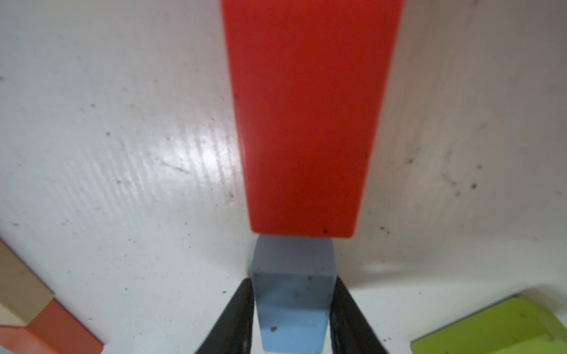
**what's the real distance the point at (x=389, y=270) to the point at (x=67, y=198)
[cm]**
12.9 centimeters.

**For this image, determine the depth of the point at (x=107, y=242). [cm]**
9.0 centimeters.

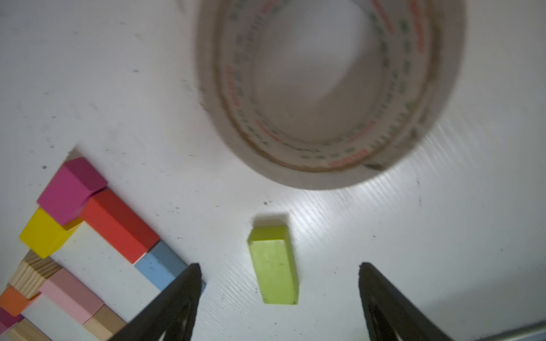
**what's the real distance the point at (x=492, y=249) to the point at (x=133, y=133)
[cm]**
27.3 centimeters.

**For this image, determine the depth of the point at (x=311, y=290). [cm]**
16.9 centimeters.

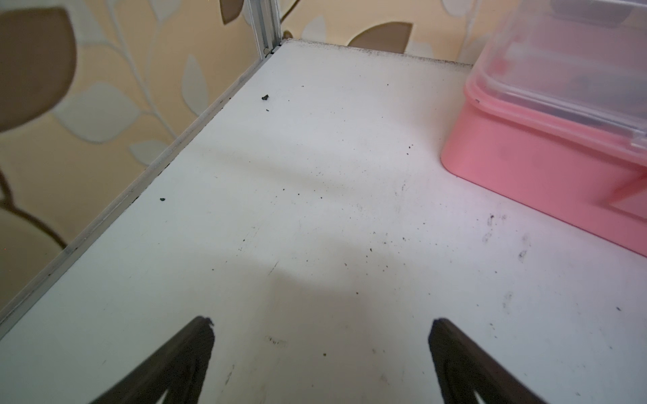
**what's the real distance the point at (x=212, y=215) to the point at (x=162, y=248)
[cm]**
4.2 centimeters.

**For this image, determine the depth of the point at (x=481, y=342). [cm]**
13.8 centimeters.

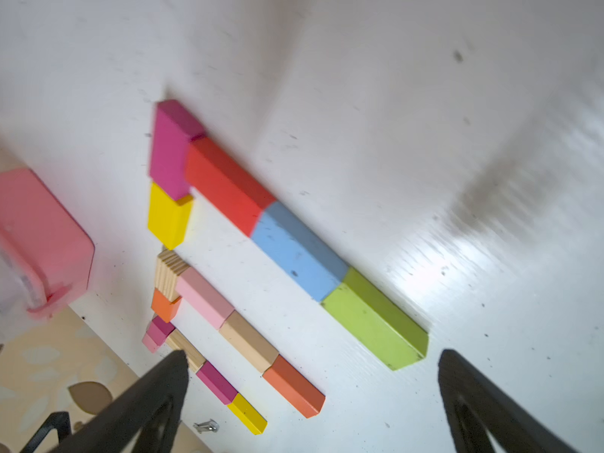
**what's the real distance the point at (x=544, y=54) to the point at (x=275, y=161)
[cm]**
11.3 centimeters.

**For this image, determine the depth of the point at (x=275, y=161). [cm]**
14.3 centimeters.

